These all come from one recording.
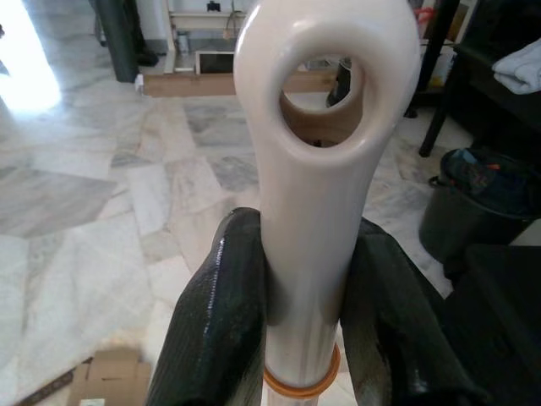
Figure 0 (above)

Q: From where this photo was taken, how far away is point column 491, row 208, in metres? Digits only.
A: 0.846
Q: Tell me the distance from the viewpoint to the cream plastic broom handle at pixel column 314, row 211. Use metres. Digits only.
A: 0.063
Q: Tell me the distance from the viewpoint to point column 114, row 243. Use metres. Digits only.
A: 1.012
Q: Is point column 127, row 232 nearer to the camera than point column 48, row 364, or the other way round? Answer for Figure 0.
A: point column 48, row 364
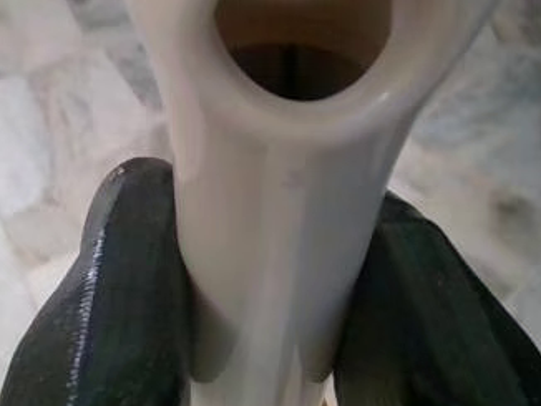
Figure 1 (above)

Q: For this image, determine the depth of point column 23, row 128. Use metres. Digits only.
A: 1.154
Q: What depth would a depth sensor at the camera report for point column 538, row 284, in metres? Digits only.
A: 0.955
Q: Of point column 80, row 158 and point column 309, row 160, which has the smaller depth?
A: point column 309, row 160
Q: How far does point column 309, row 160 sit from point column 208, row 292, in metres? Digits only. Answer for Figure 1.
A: 0.021
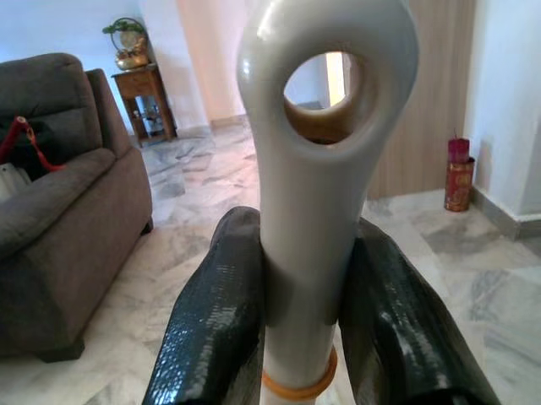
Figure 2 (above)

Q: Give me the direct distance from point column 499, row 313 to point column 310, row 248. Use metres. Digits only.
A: 1.200
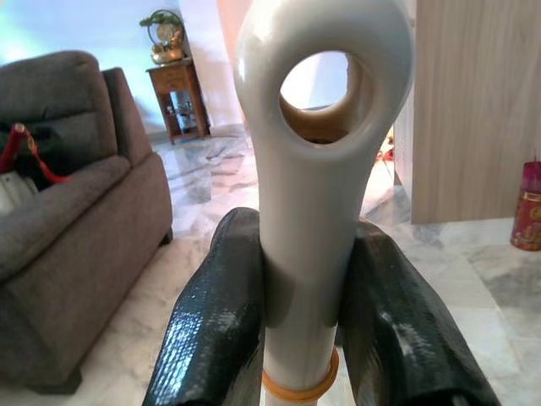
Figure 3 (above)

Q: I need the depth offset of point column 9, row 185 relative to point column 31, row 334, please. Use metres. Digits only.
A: 0.192
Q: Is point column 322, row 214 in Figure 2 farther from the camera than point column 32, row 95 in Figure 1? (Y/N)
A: N.
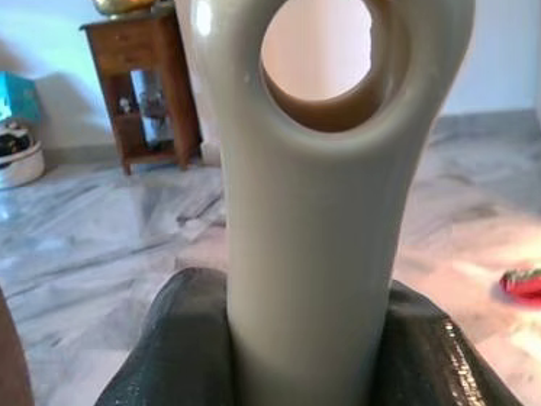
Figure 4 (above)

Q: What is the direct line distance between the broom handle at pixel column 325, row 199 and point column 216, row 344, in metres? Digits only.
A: 0.023
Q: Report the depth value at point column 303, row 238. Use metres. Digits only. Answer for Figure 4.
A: 0.065
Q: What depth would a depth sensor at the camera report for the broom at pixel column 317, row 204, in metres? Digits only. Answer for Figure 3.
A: 0.063
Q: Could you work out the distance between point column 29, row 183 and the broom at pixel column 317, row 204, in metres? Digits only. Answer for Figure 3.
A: 1.335
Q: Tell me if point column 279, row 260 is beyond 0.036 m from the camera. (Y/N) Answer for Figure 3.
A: Y.
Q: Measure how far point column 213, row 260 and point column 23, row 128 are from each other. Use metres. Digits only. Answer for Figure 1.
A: 1.175
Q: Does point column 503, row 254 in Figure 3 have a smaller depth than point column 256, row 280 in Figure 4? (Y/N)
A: N.
